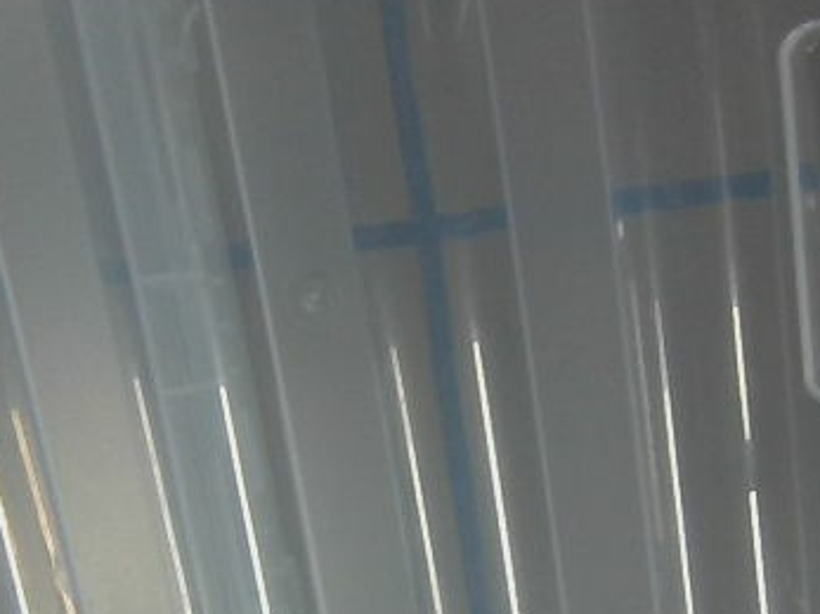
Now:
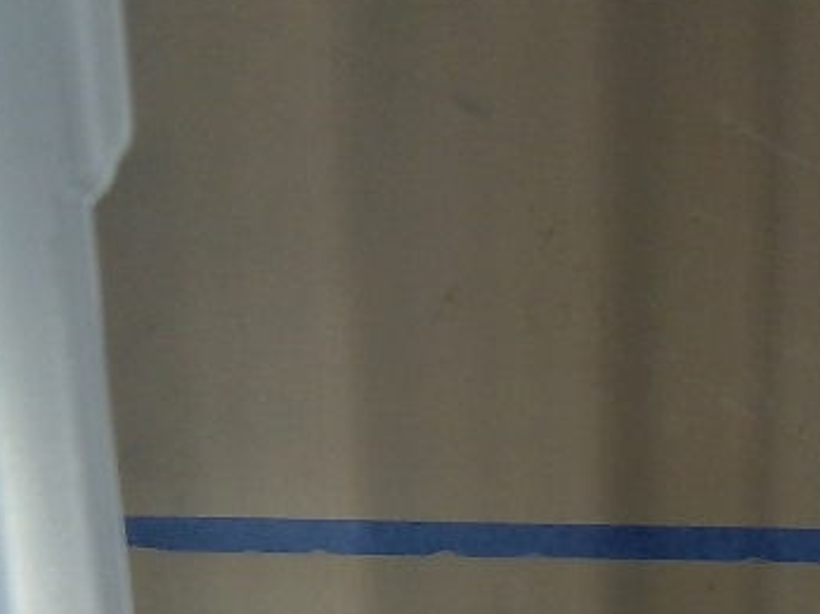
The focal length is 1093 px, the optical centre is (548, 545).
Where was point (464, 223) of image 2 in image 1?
out of view
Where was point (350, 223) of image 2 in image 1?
out of view
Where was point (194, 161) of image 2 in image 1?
out of view
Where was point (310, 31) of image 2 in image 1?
out of view
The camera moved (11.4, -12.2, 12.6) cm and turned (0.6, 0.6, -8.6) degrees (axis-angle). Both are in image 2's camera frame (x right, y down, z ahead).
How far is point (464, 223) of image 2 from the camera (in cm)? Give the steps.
In image 1: out of view, so can't triangulate
Depth ≈ 28.7 cm
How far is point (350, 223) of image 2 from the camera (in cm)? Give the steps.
In image 1: out of view, so can't triangulate
Depth ≈ 28.7 cm
